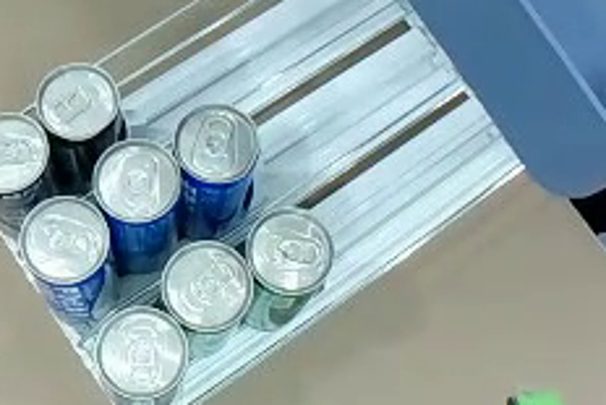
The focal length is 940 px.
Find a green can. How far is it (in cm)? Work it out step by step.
Position in the image: (288, 249)
Opposite edges: (252, 270), (327, 270)
Span in pixels = 327 - 252 = 75 px
Physical span ≈ 4.3 cm
Depth = focal length * physical span / span in pixels = 940 * 4.3 / 75 = 53.9 cm
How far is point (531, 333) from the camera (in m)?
0.671
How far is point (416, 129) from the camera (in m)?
0.717
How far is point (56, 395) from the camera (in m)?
0.634
